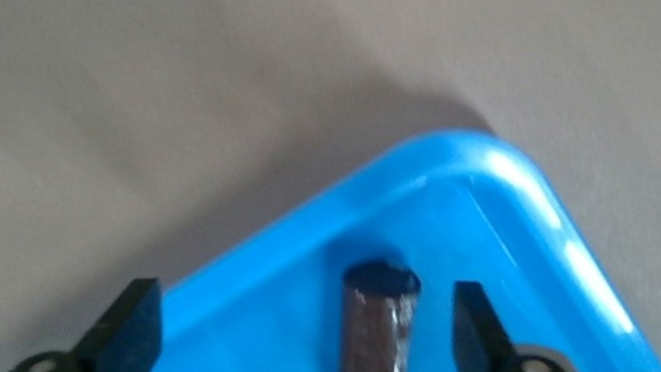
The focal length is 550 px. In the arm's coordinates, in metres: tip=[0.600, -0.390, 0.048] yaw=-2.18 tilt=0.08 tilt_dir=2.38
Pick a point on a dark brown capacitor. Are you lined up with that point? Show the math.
Dark brown capacitor: pixel (382, 292)
Where the gripper would land: (315, 247)
Gap right in the picture ≈ 0.025 m
Gap up in the picture ≈ -0.007 m
Picture right, in the arm's axes = (cos(yaw), sin(yaw)) = (cos(-2.18), sin(-2.18)) = (-0.572, -0.820)
Picture up, in the arm's axes = (-sin(yaw), cos(yaw)) = (0.820, -0.572)
Move = gap right × picture right + gap up × picture up = 0.025 × (-0.572, -0.820) + (-0.007) × (0.820, -0.572) = (-0.020, -0.016) m
Goal = tip + move = (0.600, -0.390) + (-0.020, -0.016) = (0.580, -0.406) m
Distance to move = √((-0.020)² + (-0.016)²) = 0.026 m
Lined up (within 0.02 m)? 0.026 ≥ 0.02, so no
